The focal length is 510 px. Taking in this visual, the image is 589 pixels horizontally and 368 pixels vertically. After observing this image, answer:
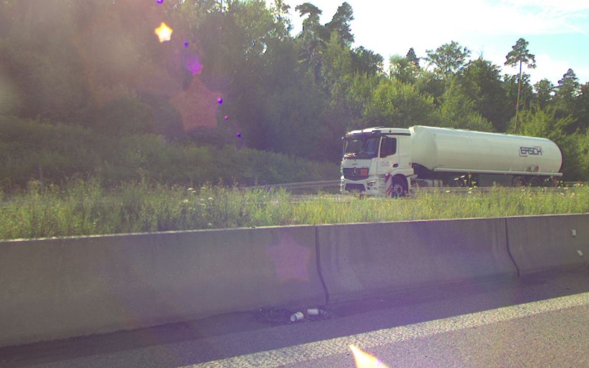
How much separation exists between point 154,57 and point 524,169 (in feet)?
113

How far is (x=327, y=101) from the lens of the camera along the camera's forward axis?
5780 centimetres

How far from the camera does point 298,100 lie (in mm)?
47516

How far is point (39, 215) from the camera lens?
4.65 metres

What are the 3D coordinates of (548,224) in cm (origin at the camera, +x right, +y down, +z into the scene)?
(409, 63, 855)

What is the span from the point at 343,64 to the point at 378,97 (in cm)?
2094

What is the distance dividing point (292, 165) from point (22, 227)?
100ft

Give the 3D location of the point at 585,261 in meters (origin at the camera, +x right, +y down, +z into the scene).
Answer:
(4.81, 1.23, 8.82)

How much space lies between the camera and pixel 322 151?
4593cm

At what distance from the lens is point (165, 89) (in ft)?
137

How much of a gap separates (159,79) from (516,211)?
123 feet

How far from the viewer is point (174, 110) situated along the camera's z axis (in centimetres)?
3851

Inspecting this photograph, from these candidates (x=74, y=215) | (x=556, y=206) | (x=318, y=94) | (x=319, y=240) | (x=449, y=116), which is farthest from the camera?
(x=318, y=94)

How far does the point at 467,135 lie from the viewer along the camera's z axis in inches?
979

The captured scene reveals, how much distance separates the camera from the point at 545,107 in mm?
48131

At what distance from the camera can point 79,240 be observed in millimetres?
4503

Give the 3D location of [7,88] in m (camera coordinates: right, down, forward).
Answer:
(-18.85, -5.99, 31.83)

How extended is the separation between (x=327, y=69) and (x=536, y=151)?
32.6m

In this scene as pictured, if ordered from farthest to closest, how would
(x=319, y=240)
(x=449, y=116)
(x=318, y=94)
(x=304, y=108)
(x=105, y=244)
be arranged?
(x=318, y=94) → (x=304, y=108) → (x=449, y=116) → (x=319, y=240) → (x=105, y=244)

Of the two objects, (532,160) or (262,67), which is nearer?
(532,160)

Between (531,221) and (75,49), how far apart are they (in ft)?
140

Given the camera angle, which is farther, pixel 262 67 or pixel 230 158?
pixel 262 67

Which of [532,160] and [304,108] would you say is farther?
[304,108]
